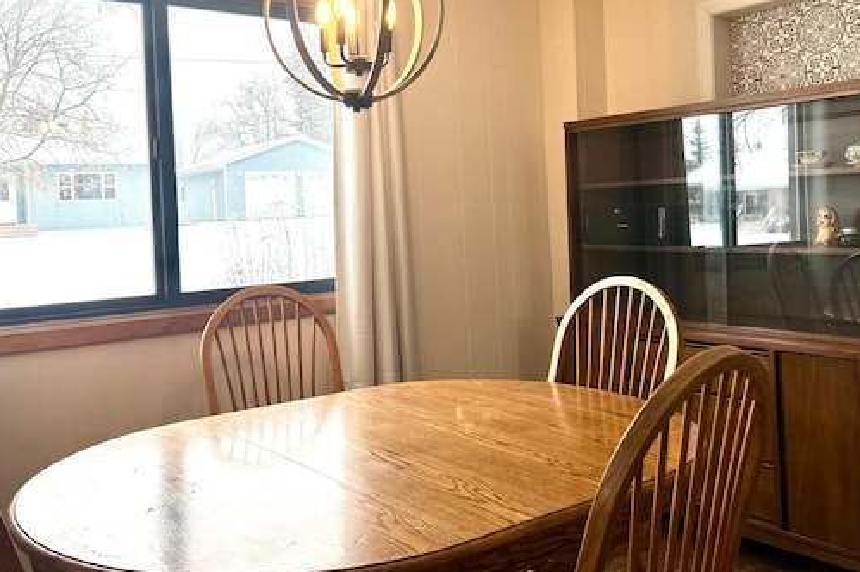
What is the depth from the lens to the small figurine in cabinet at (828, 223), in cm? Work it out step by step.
Edge pixels: (827, 206), (825, 246)
Actual span across the view ~ 13.4 cm
Span in the image = sqrt((827 - 825)**2 + (246 - 206)**2) = 40 px
Focal length ~ 840 px
Depth = focal length * actual span / span in the image = 840 * 13.4 / 40 = 281.4 cm
